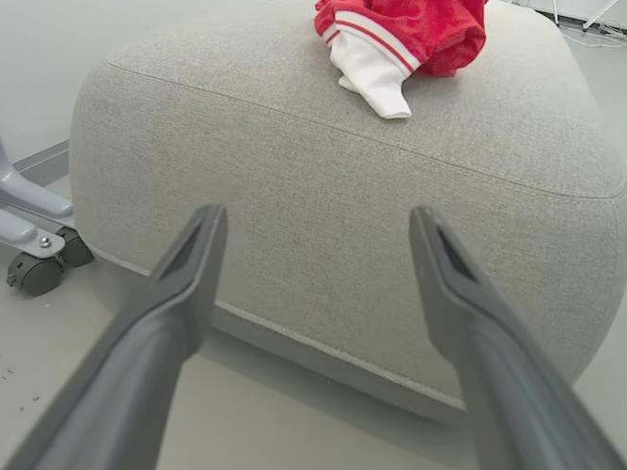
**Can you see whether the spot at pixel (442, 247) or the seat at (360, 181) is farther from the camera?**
seat at (360, 181)

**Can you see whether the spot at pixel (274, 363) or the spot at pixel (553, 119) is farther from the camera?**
spot at pixel (274, 363)

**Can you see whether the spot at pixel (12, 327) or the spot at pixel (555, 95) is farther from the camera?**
spot at pixel (12, 327)

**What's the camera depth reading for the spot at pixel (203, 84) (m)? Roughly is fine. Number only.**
0.40

